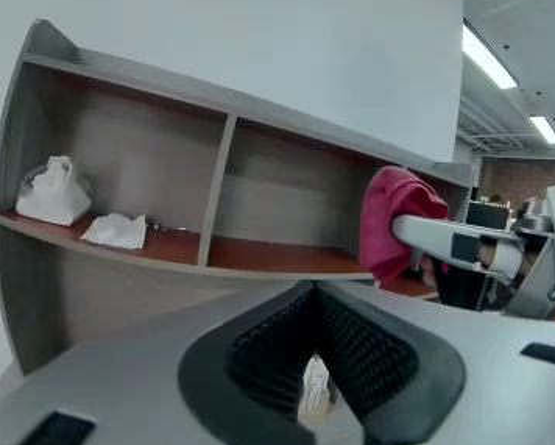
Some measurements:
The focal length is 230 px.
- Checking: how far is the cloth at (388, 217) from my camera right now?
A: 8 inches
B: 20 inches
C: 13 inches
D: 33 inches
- A
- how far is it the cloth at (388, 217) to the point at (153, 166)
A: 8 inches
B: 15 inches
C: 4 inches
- B
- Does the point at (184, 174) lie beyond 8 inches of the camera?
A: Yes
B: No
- A
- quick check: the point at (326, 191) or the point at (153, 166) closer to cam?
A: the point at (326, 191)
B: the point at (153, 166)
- B
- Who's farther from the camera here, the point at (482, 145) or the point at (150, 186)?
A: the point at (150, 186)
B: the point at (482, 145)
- B
